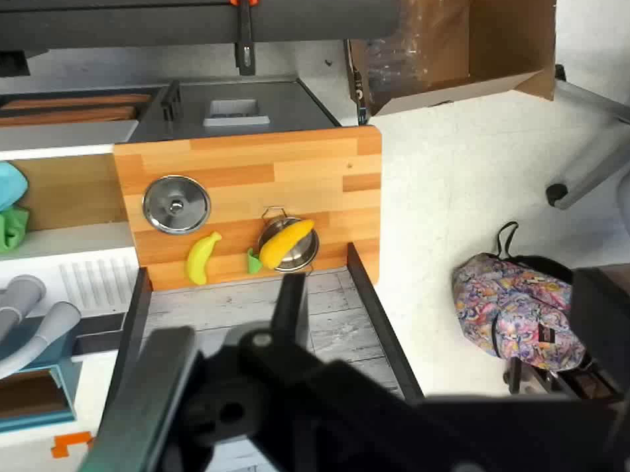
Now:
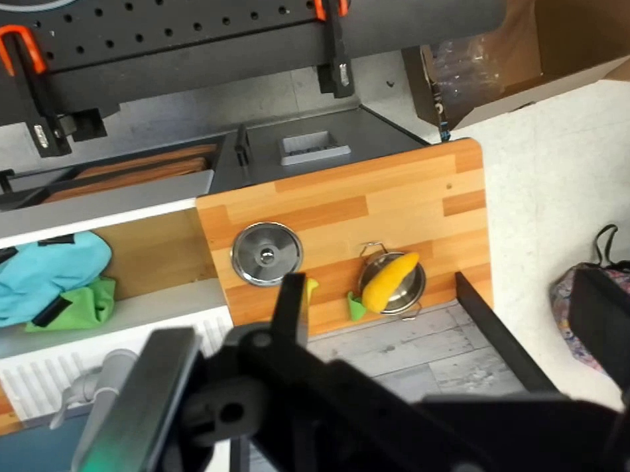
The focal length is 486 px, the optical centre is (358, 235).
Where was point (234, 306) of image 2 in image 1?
[141, 248]
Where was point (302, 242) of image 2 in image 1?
[210, 198]
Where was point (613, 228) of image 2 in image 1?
[515, 225]
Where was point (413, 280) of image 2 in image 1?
[309, 244]
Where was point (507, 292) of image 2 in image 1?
[414, 271]
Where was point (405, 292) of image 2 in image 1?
[300, 254]
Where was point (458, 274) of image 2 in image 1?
[350, 245]
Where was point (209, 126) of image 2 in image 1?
[146, 76]
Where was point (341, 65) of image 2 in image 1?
[245, 48]
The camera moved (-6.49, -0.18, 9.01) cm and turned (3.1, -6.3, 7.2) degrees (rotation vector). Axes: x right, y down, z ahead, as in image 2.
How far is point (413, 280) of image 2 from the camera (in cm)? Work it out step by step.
Match in image 1: (309, 244)
Lens distortion: small
Without the rotation = (309, 244) rotated by (-3.1, 6.3, -7.2) degrees = (366, 273)
Shift in x = 366 - 413 = -47 px
Pixels from centre = 366 - 358 = 8 px
Depth = (focal length * move right - pixels from centre * move ahead) / shift = (486 * (-6.49) - 8 * 9.01) / (-47) = (-3154.14 - 72.08) / (-47) = -3226.22 / (-47) = 68.6 cm
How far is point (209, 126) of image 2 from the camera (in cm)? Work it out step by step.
Match in image 1: (146, 76)
Lens distortion: small
Without the rotation = (146, 76) rotated by (-3.1, 6.3, -7.2) degrees = (194, 133)
Shift in x = 194 - 209 = -15 px
Pixels from centre = 194 - 358 = -164 px
Depth = (focal length * move right - pixels from centre * move ahead) / shift = (486 * (-6.49) - (-164) * 9.01) / (-15) = (-3154.14 - (-1477.64)) / (-15) = -1676.5 / (-15) = 111.8 cm
